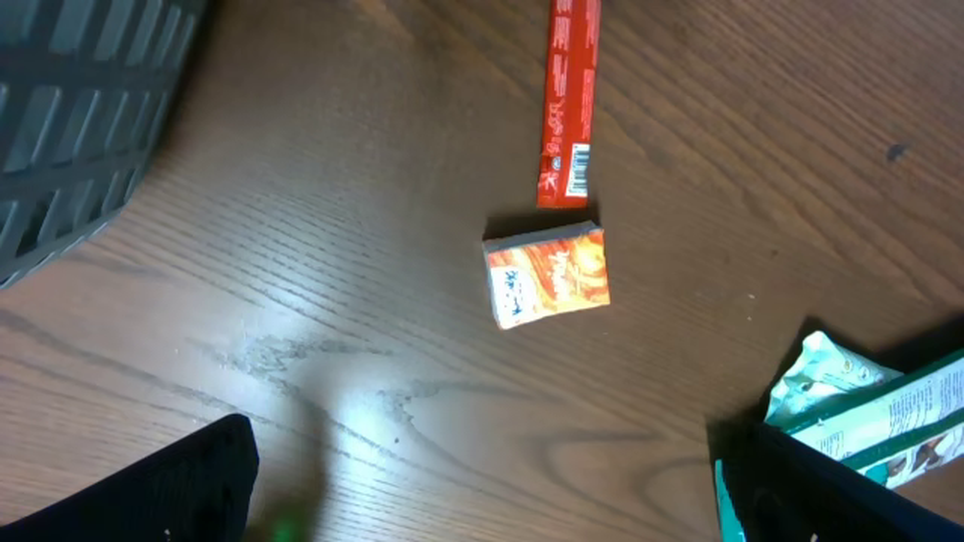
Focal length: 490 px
from the fingertips, is the small orange box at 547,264 under 46 centimetres away
Yes.

How far does the slim red snack stick at 574,32 sit from the gripper fingertips in centimetres? A rough figure will do.
26 centimetres.

